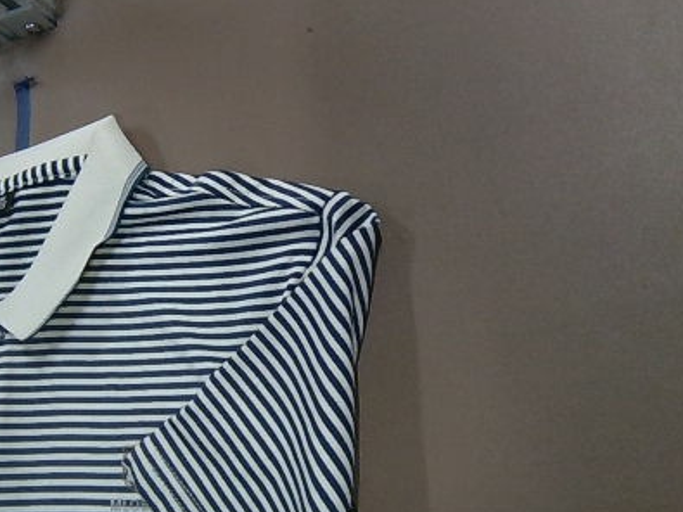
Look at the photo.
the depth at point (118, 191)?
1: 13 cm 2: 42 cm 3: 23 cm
2
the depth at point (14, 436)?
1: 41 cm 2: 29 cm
1
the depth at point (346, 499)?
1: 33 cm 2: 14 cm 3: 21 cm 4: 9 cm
1
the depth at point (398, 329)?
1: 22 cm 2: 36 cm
2
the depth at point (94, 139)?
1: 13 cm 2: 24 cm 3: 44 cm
3
